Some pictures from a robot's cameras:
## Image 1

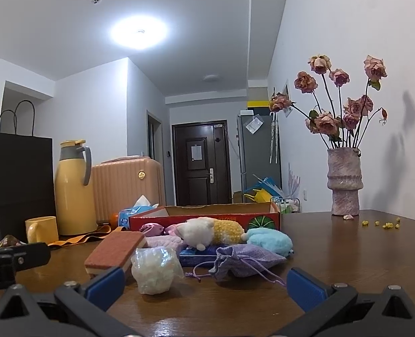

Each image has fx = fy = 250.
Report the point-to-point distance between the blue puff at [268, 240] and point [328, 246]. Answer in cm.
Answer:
~14.8cm
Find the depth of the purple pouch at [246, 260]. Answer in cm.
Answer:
~29.7cm
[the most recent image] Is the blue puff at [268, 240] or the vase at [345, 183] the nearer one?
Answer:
the blue puff
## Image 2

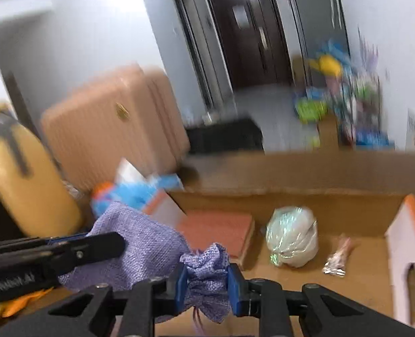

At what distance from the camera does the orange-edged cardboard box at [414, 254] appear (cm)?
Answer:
~16.5cm
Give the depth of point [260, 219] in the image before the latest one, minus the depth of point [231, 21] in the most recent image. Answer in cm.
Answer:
-340.1cm
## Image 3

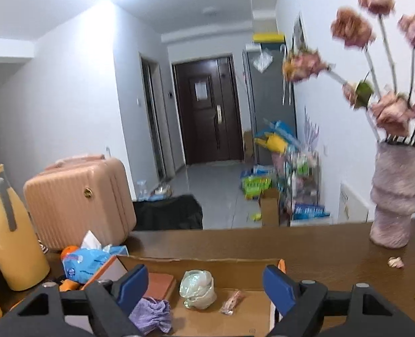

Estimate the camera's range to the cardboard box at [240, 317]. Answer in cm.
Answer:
~33.8cm
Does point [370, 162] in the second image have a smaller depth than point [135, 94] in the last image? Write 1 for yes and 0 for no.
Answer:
1
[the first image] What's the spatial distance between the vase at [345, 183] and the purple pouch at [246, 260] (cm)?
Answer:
~61.8cm
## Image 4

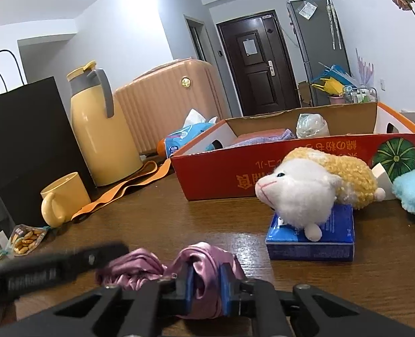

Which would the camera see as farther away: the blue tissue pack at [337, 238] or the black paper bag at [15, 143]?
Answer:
the black paper bag
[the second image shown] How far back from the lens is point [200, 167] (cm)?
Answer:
~53.9cm
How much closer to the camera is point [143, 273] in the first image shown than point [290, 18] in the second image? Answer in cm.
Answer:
325.8cm
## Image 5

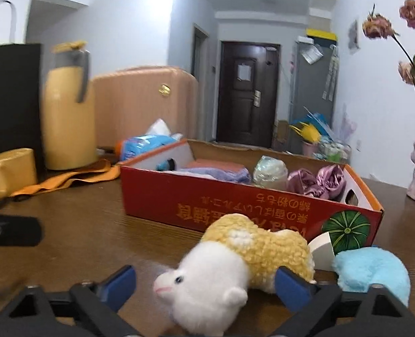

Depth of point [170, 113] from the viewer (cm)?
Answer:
~60.4cm
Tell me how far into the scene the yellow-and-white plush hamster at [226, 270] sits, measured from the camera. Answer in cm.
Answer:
~14.6cm
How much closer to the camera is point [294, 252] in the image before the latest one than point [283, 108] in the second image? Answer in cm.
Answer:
303.5cm
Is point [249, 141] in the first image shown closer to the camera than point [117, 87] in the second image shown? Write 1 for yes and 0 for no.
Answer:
0
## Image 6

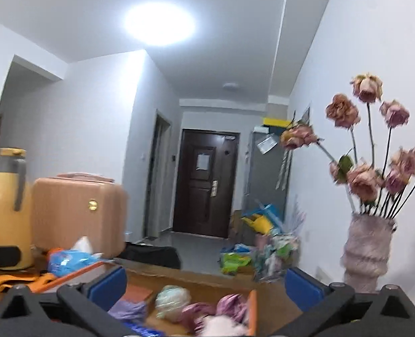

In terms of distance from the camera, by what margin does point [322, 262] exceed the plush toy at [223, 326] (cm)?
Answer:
~103.0cm
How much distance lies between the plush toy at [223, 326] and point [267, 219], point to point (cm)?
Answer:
~243.7cm
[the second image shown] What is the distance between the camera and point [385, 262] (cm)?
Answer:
~21.9cm
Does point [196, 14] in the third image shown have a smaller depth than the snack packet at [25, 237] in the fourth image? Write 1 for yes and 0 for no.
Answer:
0
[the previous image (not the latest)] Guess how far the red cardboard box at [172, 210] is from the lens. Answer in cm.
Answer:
~29.6cm
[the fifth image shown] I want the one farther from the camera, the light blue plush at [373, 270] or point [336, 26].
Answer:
point [336, 26]
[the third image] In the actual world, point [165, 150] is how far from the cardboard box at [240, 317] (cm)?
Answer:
~385.4cm
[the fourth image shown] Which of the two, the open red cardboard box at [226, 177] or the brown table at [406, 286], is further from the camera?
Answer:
the open red cardboard box
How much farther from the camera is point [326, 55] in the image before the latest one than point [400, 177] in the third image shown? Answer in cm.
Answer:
214.5cm
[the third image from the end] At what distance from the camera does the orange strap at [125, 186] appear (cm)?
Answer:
~49.6cm
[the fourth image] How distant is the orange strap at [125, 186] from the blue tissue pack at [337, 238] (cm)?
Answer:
~42.7cm
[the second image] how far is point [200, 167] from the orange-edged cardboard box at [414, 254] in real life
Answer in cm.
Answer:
~43.6cm
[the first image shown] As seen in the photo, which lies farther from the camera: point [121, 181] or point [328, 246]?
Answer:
point [121, 181]
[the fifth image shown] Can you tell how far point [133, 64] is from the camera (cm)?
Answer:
~275.9cm
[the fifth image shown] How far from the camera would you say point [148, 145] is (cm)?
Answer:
~52.0cm
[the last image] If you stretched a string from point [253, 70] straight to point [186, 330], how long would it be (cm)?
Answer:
~343.1cm
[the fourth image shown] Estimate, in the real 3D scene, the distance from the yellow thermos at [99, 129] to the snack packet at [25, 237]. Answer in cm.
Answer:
~29.3cm
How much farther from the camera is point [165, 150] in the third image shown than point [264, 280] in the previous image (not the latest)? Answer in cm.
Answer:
390.5cm
